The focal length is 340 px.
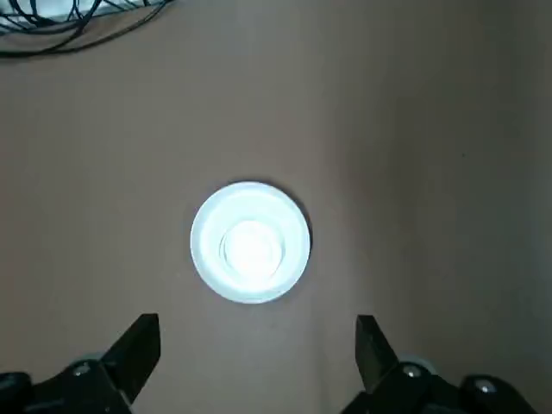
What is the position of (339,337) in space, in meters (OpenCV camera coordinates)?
(0.096, 0.196, 0.519)

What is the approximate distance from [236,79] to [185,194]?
19.6 centimetres

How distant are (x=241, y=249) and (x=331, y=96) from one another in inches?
10.68

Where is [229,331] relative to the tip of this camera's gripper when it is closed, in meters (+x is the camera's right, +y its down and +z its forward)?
(-0.069, 0.143, 0.384)

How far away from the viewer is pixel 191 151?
0.530 m

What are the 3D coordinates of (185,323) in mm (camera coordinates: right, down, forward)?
(-151, 183, 549)

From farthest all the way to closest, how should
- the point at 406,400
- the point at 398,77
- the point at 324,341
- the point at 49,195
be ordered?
the point at 49,195 → the point at 324,341 → the point at 398,77 → the point at 406,400

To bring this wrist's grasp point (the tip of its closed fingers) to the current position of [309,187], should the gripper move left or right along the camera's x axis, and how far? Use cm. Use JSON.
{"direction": "right", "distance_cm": 5.7}

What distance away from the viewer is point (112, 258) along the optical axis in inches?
21.93

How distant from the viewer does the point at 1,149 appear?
57.0cm

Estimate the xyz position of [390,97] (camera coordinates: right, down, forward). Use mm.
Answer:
(166, -168, 490)

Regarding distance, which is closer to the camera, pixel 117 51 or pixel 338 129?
pixel 338 129

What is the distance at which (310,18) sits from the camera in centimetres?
49.7

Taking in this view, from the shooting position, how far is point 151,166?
540mm

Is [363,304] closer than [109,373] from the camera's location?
No

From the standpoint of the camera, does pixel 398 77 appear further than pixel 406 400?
Yes

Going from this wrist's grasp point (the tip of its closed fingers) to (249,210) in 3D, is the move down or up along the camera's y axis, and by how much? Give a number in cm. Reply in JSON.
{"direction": "up", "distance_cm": 5.3}

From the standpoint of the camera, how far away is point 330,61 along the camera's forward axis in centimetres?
49.7

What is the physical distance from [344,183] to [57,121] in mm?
484

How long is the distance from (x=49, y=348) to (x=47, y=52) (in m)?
0.506

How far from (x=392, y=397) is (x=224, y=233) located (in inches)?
18.12

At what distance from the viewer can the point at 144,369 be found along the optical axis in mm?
125

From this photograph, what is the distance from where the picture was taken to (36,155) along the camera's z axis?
0.563 m

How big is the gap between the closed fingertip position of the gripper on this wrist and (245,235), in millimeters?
372

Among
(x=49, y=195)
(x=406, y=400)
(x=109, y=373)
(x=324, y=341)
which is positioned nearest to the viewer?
(x=406, y=400)

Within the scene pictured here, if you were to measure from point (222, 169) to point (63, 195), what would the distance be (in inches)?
11.02

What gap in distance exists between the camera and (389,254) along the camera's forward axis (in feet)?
1.650
